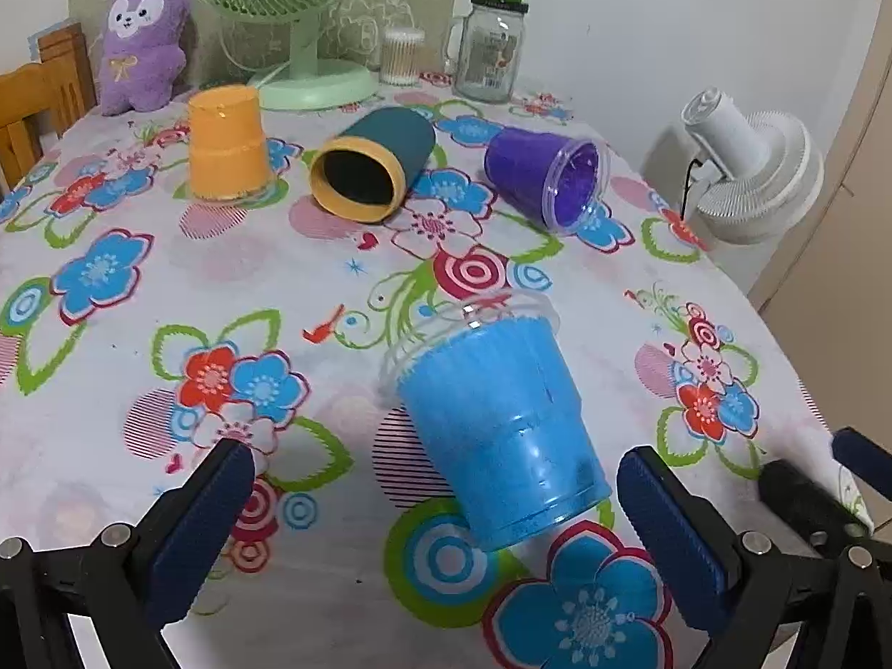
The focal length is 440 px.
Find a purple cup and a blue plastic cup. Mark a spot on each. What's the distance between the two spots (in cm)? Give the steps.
Purple cup: at (546, 179), depth ≈ 28.1 cm
Blue plastic cup: at (499, 418), depth ≈ 13.6 cm
Difference across the image ≈ 13.7 cm
Depth difference = 28.1 - 13.6 = 14.5 cm
Distance = sqrt(difference across the image^2 + depth difference^2) = sqrt(13.7^2 + 14.5^2) = 19.9 cm
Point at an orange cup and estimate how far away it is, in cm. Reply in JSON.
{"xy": [228, 143], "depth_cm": 26.9}
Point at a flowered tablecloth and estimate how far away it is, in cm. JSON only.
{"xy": [93, 361], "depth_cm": 19.3}
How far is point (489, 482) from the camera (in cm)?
13.4
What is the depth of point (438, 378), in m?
0.147
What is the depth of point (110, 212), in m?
0.288
